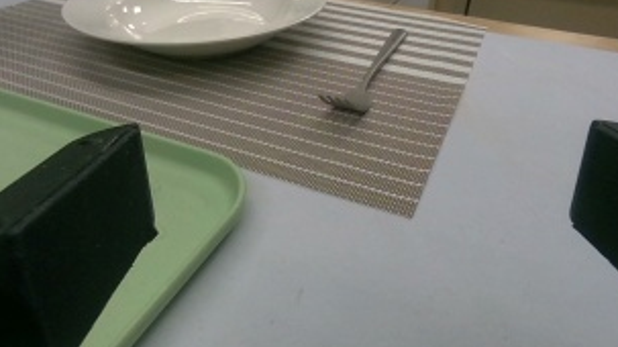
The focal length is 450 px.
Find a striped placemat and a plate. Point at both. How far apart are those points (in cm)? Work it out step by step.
Striped placemat: pixel (235, 105), depth ≈ 29.7 cm
Plate: pixel (190, 11), depth ≈ 42.3 cm
Difference across the image ≈ 12.4 cm
Depth difference = 42.3 - 29.7 = 12.6 cm
Distance = sqrt(difference across the image^2 + depth difference^2) = sqrt(12.4^2 + 12.6^2) = 17.7 cm
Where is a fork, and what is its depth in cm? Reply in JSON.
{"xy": [355, 103], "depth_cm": 29.7}
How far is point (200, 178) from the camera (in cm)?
22.8
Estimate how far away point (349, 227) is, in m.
0.209
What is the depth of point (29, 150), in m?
0.246
